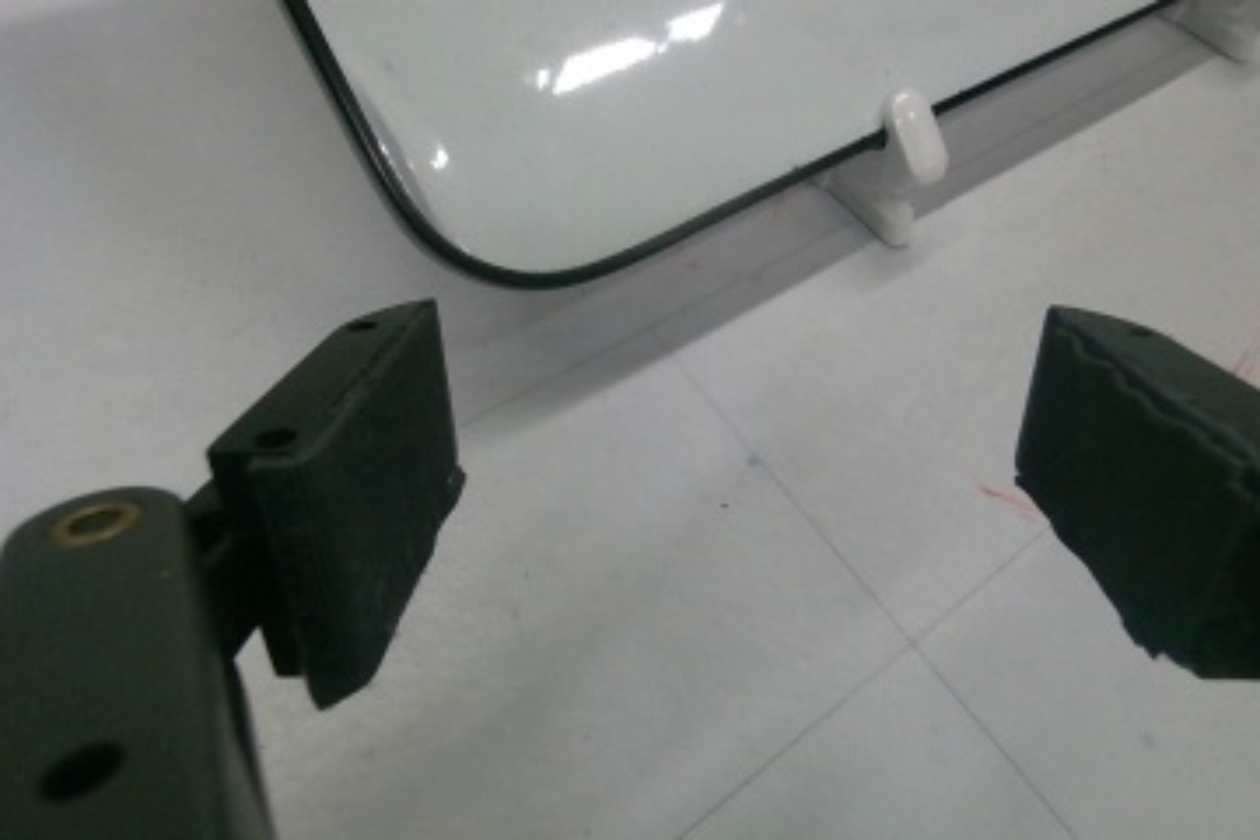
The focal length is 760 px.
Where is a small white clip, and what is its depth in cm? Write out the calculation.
Pixel: (869, 183)
Edge pixels: (858, 219), (936, 124)
Span in pixels = √((936 − 858)² + (219 − 124)²) = 123 px
Actual span ≈ 3.2 cm
Depth = focal length × actual span ÷ span in pixels = 760 × 3.2 ÷ 123 = 19.8 cm
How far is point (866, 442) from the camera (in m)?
0.173
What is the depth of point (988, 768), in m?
0.140
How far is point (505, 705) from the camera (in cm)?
13.7
